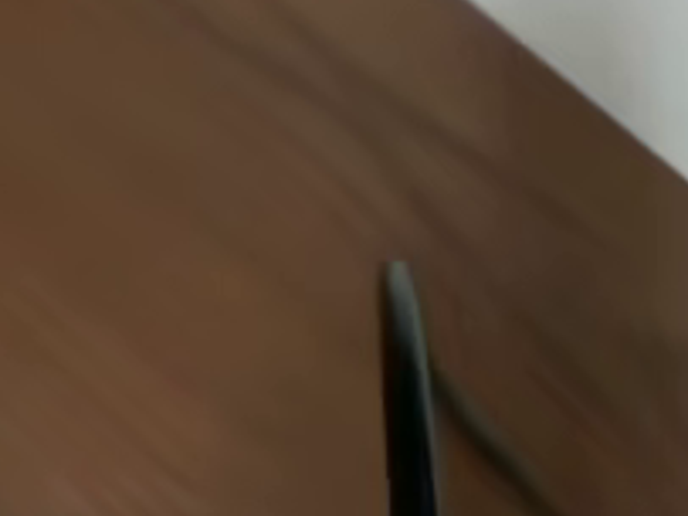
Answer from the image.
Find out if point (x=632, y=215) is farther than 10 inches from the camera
Yes.

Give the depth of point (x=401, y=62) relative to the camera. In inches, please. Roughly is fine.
It's roughly 23 inches from the lens.

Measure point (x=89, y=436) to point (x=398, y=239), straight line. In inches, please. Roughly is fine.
Just about 7 inches.

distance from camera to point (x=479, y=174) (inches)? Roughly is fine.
Approximately 22 inches.

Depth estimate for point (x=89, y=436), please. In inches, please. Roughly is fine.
About 19 inches.

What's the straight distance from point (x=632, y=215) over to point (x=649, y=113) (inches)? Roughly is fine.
2 inches

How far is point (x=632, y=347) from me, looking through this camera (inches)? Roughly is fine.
The camera is 21 inches from point (x=632, y=347).

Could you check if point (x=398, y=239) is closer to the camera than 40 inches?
Yes.

